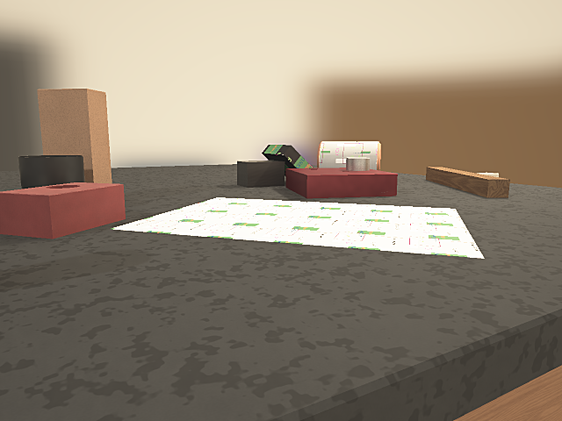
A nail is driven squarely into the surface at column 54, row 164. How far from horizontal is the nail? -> 0 degrees
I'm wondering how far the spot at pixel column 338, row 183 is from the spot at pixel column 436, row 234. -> 22.9 cm
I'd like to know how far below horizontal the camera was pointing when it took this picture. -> 10 degrees
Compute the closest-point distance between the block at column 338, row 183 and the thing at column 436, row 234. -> 3.0 cm
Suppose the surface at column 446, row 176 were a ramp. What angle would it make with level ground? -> 89 degrees
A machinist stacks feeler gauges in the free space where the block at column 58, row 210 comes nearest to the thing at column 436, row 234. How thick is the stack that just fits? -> 1.7 cm
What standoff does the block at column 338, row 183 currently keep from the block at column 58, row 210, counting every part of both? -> 23.8 cm
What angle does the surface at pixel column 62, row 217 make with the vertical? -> 0 degrees
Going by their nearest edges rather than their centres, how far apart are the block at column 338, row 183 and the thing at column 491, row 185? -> 11.9 cm
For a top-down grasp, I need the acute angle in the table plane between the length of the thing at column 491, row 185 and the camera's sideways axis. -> 89 degrees
